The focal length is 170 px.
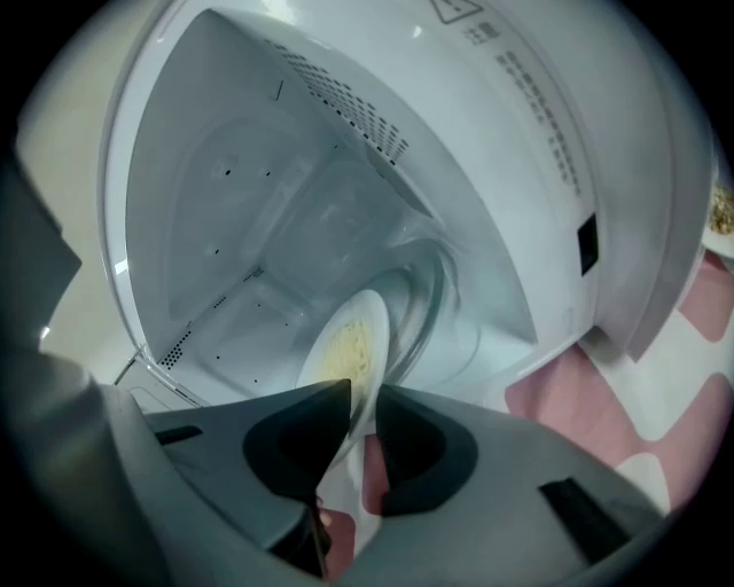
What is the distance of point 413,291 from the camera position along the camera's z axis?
16.4cm

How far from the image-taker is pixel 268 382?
0.222 meters

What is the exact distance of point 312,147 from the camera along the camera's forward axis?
16.7 cm

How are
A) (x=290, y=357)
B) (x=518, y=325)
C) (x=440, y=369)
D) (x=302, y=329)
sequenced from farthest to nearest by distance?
(x=302, y=329)
(x=290, y=357)
(x=440, y=369)
(x=518, y=325)

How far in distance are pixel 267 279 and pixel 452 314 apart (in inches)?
13.32

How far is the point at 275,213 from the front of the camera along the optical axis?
0.238 meters

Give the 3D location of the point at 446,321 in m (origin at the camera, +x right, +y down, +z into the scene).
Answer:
(0.056, 0.020, 0.115)

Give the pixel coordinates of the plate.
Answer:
[343,344]

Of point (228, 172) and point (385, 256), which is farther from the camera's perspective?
point (385, 256)

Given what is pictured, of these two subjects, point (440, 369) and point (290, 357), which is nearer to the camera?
point (440, 369)

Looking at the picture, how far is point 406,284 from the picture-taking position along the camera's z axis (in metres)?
0.179

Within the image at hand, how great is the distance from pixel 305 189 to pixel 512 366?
0.309 metres

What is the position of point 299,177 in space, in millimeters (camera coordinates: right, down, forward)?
(-94, -163, 207)

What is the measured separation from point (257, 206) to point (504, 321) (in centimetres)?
27.2

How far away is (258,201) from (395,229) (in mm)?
208

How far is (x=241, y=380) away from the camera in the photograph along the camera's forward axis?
19.4 centimetres

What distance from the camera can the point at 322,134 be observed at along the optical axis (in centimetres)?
15.6

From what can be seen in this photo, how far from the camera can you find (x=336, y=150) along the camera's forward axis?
202mm

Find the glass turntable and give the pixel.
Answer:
(427,286)
